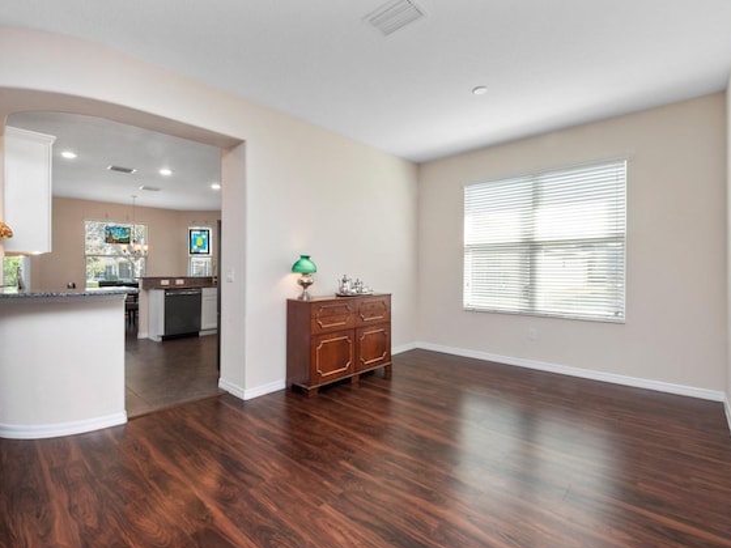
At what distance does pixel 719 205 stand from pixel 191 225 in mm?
10182

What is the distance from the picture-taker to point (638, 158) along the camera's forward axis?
371 cm

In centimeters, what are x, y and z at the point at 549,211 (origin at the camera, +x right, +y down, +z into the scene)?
(221, -75, 434)

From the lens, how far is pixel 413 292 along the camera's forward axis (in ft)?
18.4

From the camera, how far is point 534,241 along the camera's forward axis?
176 inches

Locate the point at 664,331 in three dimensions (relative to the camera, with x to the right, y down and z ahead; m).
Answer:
(2.98, 0.57, 3.58)

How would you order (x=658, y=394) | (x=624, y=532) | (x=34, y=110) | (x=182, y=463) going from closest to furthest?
(x=624, y=532), (x=182, y=463), (x=34, y=110), (x=658, y=394)

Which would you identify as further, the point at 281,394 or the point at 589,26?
the point at 281,394

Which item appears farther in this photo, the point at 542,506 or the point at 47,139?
the point at 47,139

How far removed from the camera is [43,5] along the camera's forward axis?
2305 millimetres

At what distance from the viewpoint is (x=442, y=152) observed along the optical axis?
5.09m

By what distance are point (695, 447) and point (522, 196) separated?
3038 millimetres

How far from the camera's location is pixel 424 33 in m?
2.50

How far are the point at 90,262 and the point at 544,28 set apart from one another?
9730 mm

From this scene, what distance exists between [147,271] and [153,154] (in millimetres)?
5130

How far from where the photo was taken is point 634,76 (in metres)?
3.02

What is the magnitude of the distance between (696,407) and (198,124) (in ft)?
16.5

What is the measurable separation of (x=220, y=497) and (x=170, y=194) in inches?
280

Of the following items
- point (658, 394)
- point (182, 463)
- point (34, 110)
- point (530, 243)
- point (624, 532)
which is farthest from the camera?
point (530, 243)

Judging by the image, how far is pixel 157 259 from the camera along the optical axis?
30.6 feet

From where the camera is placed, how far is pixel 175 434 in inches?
109

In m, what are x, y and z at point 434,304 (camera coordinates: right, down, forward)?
(1.04, 0.45, 5.45)

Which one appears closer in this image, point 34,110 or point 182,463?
point 182,463
